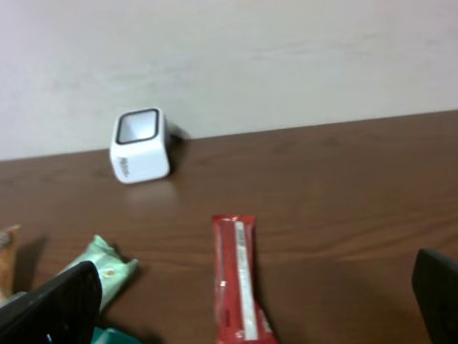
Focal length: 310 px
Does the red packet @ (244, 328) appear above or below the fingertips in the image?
Below.
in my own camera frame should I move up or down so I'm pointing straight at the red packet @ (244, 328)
Down.
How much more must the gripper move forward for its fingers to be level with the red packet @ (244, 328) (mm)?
98 mm.
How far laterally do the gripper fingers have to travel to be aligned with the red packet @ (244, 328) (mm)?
4 mm left.
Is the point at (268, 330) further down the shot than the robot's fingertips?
Yes.
